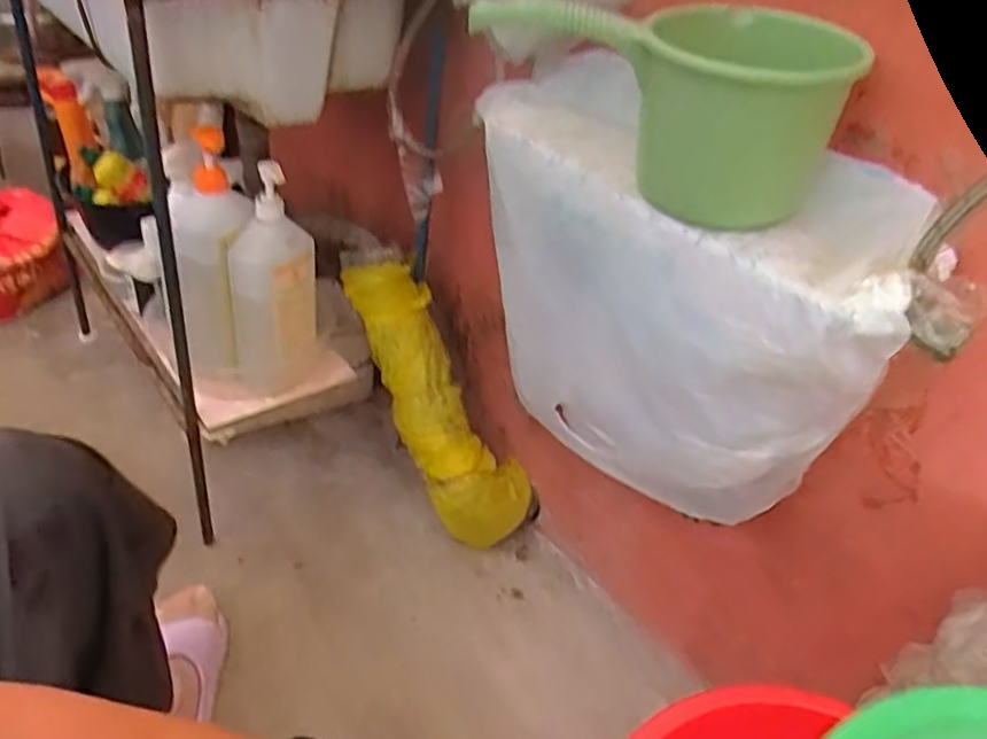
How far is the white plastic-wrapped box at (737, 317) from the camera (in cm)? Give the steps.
Edges: (487, 158), (909, 339)
Real size ≈ 40.9 cm
Apparent size = √((909 − 487)² + (339 − 158)²) = 459 px
Focal length ≈ 710 px
Distance = focal length × real size ÷ apparent size = 710 × 40.9 ÷ 459 = 63.3 cm
